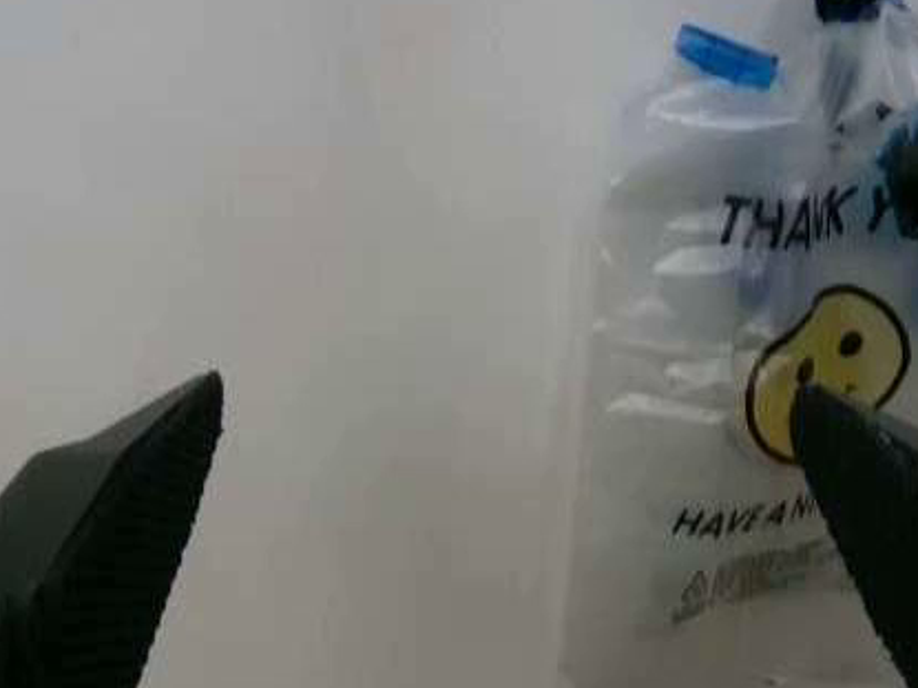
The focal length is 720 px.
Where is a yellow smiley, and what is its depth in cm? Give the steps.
Pixel: (846, 348)
Edges: (757, 443), (890, 310)
Apparent size = sqrt((890 - 757)^2 + (443 - 310)^2) = 188 px
Physical size: about 12.2 cm
Depth = focal length * physical size / apparent size = 720 * 12.2 / 188 = 46.7 cm
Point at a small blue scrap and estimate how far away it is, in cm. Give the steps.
Pixel: (720, 56)
Edges: (678, 41), (775, 77)
Apparent size = sqrt((775 - 678)^2 + (77 - 41)^2) = 103 px
Physical size: about 6.5 cm
Depth = focal length * physical size / apparent size = 720 * 6.5 / 103 = 45.4 cm
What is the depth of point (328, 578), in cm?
52.0
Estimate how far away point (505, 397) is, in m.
0.50
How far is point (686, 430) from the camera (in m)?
0.47
